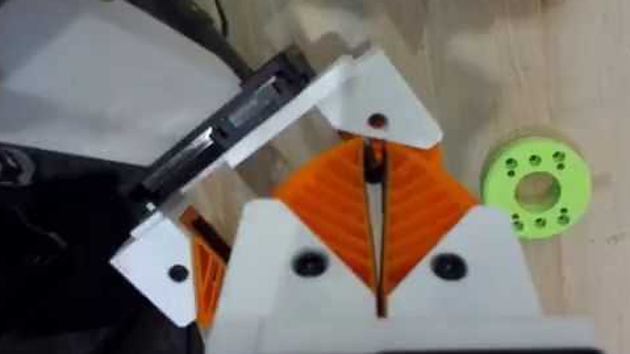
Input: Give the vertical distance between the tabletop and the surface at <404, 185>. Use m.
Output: ~0.263m
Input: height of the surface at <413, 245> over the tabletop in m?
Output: ~0.288m
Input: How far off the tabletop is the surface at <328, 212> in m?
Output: ~0.278m
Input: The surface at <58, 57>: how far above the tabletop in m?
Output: ~0.264m
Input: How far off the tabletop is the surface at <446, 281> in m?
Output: ~0.303m
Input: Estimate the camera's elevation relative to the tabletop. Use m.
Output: ~0.396m
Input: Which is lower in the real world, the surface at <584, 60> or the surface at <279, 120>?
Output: the surface at <584, 60>
